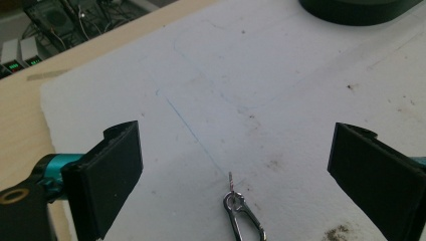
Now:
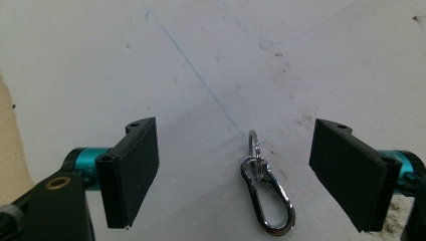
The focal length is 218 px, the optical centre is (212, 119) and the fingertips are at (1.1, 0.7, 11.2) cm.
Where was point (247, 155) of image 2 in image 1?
[228, 191]
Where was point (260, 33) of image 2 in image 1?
[238, 102]
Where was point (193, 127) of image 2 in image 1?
[189, 172]
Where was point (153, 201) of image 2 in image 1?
[158, 230]
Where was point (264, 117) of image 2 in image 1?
[242, 163]
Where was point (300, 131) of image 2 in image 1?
[269, 172]
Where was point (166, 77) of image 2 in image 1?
[169, 136]
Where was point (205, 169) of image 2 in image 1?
[197, 204]
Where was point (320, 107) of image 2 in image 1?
[283, 154]
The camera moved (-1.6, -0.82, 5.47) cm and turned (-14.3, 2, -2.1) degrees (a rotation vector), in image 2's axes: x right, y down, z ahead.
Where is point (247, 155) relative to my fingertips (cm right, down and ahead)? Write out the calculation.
In image 1: (228, 191)
Lens distortion: small
With the camera's turn undone = (228, 191) rotated by (14.3, -2, 2.1) degrees = (218, 134)
Parallax in x = 218 − 247 = -29 px
Pixels from centre = 218 − 212 = 6 px
Depth = (focal length × move right − pixels from centre × move ahead) / parallax = (218 × (-1.6) − 6 × 5.47) / (-29) = (-348.8 − 32.82) / (-29) = -381.62 / (-29) = 13.2 cm
Right of the camera = (x − centre x) × depth / focal length = (247 − 212) × 13.2 / 218 = 2.1 cm
Down from the camera = (y − centre y) × depth / focal length = (155 − 119) × 13.2 / 218 = 2.2 cm
Offset = (right, down, depth) − fingertips = (2.1, 2.2, 13.2) − (1.1, 0.7, 11.2) = (1.0, 1.5, 2.0) cm
Between the fingers? no
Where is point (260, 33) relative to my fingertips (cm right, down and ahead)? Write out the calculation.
In image 1: (238, 102)
Lens distortion: small
With the camera's turn undone = (238, 102) rotated by (14.3, -2, 2.1) degrees = (233, 46)
Parallax in x = 233 − 260 = -27 px
Pixels from centre = 233 − 212 = 21 px
Depth = (focal length × move right − pixels from centre × move ahead) / parallax = (218 × (-1.6) − 21 × 5.47) / (-27) = (-348.8 − 114.87) / (-27) = -463.67 / (-27) = 17.2 cm
Right of the camera = (x − centre x) × depth / focal length = (260 − 212) × 17.2 / 218 = 3.8 cm
Down from the camera = (y − centre y) × depth / focal length = (33 − 119) × 17.2 / 218 = -6.8 cm
Offset = (right, down, depth) − fingertips = (3.8, -6.8, 17.2) − (1.1, 0.7, 11.2) = (2.7, -7.5, 6.0) cm
Between the fingers? no
